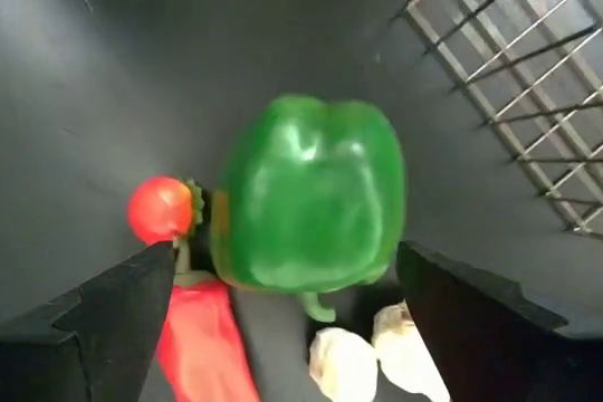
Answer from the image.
Claim one: the green pepper at pixel column 308, row 217 sits left of the small red tomato at pixel column 162, row 199. Claim two: the green pepper at pixel column 308, row 217 sits right of the small red tomato at pixel column 162, row 199. Which claim is true, the first claim or the second claim?
Answer:
the second claim
To swap the green pepper at pixel column 308, row 217 and the small red tomato at pixel column 162, row 199, which way should someone at the camera slide the green pepper at pixel column 308, row 217, left or right?
Answer:
left
